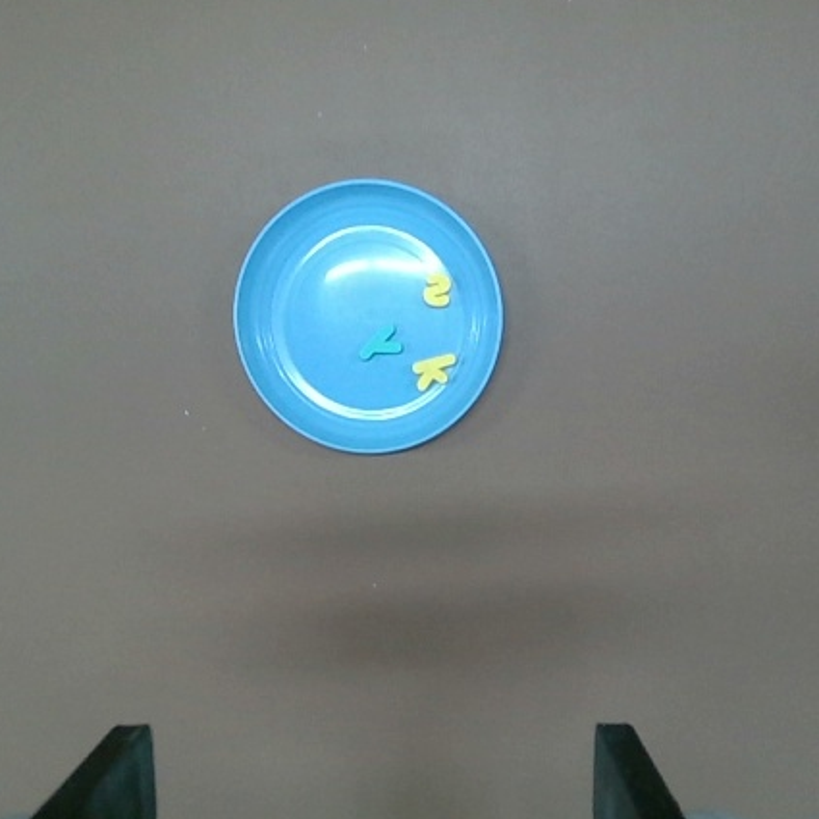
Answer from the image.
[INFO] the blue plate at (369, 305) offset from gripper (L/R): 3.2 cm left.
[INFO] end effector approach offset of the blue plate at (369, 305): 41.1 cm.
